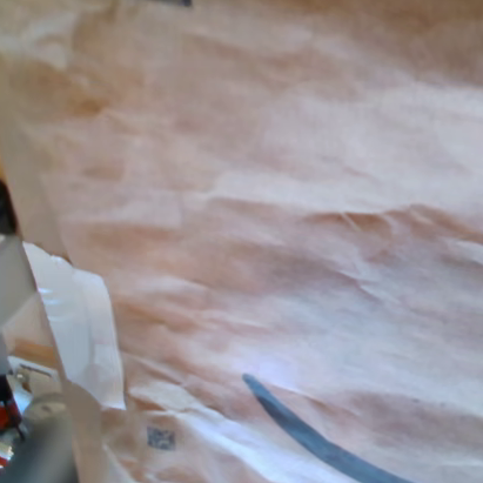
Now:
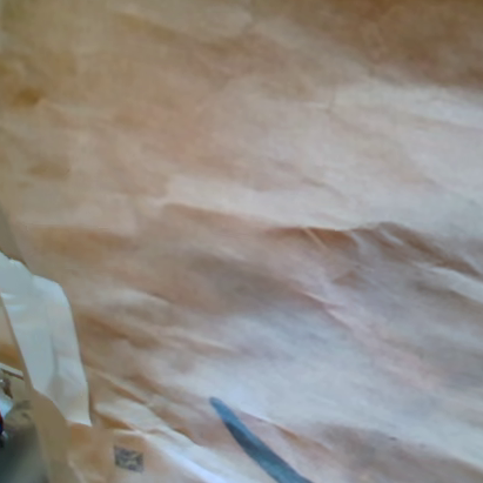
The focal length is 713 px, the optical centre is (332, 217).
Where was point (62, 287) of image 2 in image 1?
[104, 279]
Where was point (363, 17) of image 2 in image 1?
[412, 32]
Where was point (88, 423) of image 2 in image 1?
[122, 407]
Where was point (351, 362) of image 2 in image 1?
[380, 332]
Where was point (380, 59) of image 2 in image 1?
[424, 66]
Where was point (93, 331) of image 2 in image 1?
[131, 319]
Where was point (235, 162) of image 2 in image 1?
[283, 158]
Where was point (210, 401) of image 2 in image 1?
[243, 377]
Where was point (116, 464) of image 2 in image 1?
[149, 444]
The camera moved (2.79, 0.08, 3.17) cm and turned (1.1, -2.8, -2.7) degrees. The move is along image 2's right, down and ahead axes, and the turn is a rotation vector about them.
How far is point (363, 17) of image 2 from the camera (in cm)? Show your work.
Same point in image 1: (412, 32)
Lens distortion: small
Without the rotation = (412, 32) rotated by (-1.1, 2.8, 2.7) degrees = (455, 50)
Disparity in x = 455 - 363 = 92 px
Pixels from centre = 455 - 332 = 123 px
Depth = (focal length × move right - pixels from centre × move ahead) / disparity = (713 × 2.79 - 123 × 3.17) / 92 = (1989.27 - 389.91) / 92 = 1599.36 / 92 = 17.4 cm
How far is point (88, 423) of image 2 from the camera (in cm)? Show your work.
Same point in image 1: (122, 407)
Lens distortion: small
Without the rotation = (122, 407) rotated by (-1.1, 2.8, 2.7) degrees = (149, 410)
Disparity in x = 149 - 88 = 61 px
Pixels from centre = 149 - 332 = -183 px
Depth = (focal length × move right - pixels from centre × move ahead) / disparity = (713 × 2.79 - (-183) × 3.17) / 61 = (1989.27 - (-580.11)) / 61 = 2569.38 / 61 = 42.1 cm
